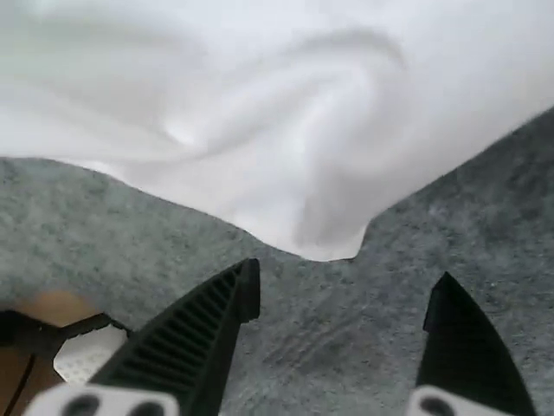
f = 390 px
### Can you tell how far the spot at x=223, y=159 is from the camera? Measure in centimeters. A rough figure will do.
roughly 13 cm

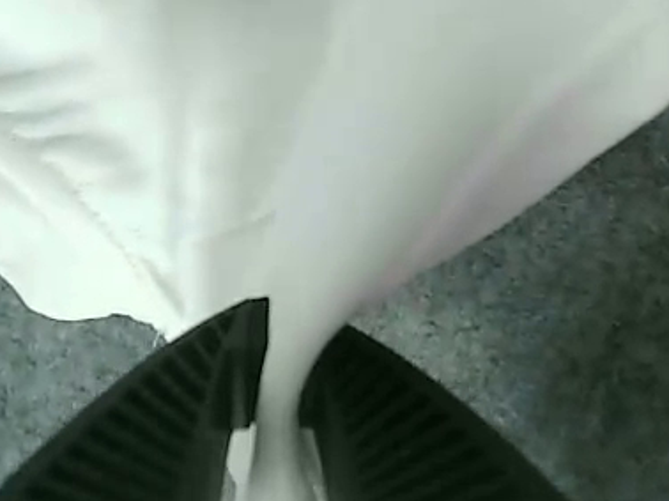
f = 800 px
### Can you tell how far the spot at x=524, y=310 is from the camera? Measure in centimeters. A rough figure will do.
roughly 20 cm

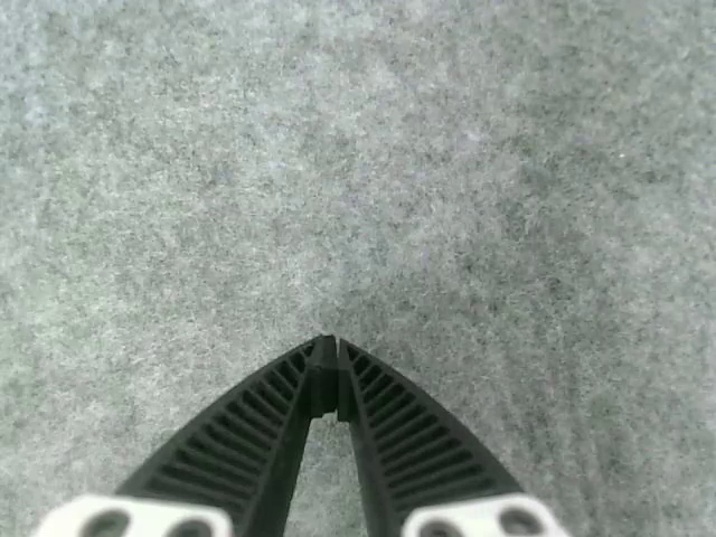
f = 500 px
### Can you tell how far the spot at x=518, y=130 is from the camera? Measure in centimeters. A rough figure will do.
roughly 14 cm

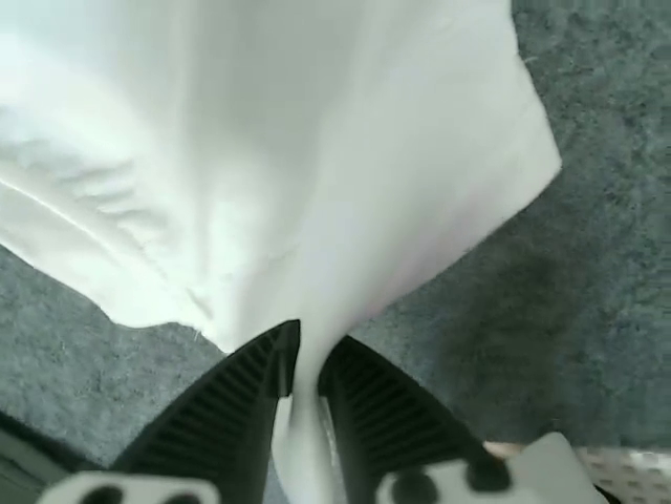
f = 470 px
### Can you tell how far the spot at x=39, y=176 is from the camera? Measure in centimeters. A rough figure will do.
roughly 17 cm

